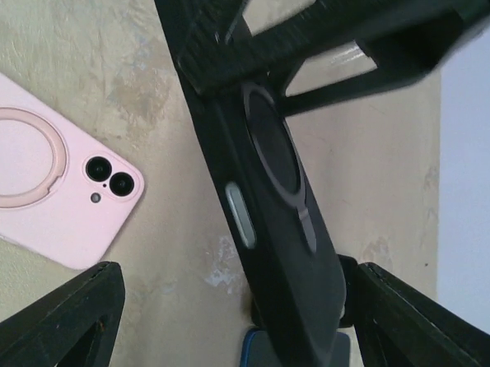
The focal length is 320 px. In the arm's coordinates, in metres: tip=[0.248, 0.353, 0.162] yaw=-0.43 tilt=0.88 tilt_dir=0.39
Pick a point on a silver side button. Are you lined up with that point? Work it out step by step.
Silver side button: pixel (240, 214)
Spot straight below the gripper: (236, 279)
Error right in the picture ≈ 0.000 m
Error up in the picture ≈ 0.020 m
Picture right, in the arm's axes = (cos(yaw), sin(yaw)) = (cos(-0.43), sin(-0.43)) = (0.909, -0.417)
Picture up, in the arm's axes = (-sin(yaw), cos(yaw)) = (0.417, 0.909)
Move = error right × picture right + error up × picture up = 0.000 × (0.909, -0.417) + 0.020 × (0.417, 0.909) = (0.008, 0.018) m
New position = tip + move = (0.248, 0.353) + (0.008, 0.018) = (0.256, 0.371) m
Distance to move = √(0.008² + 0.018²) = 0.01970 m
Lined up (within 0.02 m)? 0.01970 < 0.02, so yes
